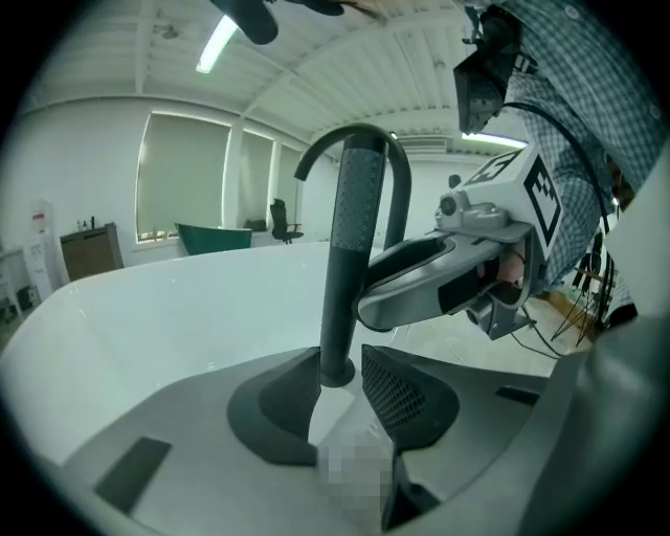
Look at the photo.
Distance from camera to point x=258, y=208 minus distance to point x=215, y=253: what is it, in meters? Round it. Answer: 2.8 m.
What's the depth of point x=308, y=230 in this frame, in meters? Round it. Answer: 4.6 m.
depth of point x=287, y=200
I need it in meters. Round it. Answer: 3.9 m.
What's the camera's distance to point x=308, y=137, in meters? Round it. Answer: 3.3 m.
From this vantage point, how far off is point x=470, y=352, in meters? Round it. Answer: 0.9 m.
Camera-to-point x=266, y=249 range, in meters? Round it. Answer: 0.8 m.
